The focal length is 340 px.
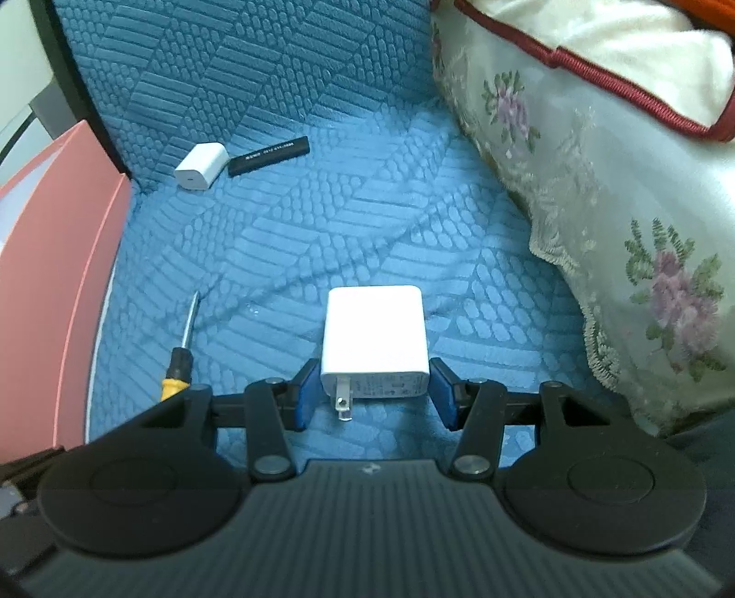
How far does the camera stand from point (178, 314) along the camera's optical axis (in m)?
0.214

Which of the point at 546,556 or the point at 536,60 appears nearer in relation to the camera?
the point at 546,556

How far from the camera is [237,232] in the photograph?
9.93 inches

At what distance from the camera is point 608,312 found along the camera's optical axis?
0.141m

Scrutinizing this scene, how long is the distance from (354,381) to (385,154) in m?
0.215

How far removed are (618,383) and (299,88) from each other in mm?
351

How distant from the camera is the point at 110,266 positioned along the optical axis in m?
0.264

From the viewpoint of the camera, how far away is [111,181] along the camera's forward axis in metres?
0.278

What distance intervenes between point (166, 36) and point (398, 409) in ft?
1.187

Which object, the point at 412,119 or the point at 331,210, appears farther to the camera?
the point at 412,119

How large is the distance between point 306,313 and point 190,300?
0.093 m

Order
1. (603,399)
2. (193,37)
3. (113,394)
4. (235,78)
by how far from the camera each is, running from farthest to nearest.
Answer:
(235,78) → (193,37) → (113,394) → (603,399)

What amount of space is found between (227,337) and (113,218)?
0.218 metres

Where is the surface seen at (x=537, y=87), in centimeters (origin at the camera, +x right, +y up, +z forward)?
(9.9, 11.8, 16.3)

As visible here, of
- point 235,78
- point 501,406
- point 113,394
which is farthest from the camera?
point 235,78

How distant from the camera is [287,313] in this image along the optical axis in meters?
0.200

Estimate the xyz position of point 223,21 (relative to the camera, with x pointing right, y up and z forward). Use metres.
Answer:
(-0.136, 0.241, 0.223)

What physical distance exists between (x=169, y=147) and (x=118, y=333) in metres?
0.202

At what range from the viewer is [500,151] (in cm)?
22.9

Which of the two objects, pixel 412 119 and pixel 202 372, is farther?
pixel 412 119

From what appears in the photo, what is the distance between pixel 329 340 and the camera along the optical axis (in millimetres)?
136

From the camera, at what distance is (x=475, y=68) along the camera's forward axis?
8.92 inches

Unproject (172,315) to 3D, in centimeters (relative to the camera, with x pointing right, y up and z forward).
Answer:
(-14.2, -2.2, 21.4)
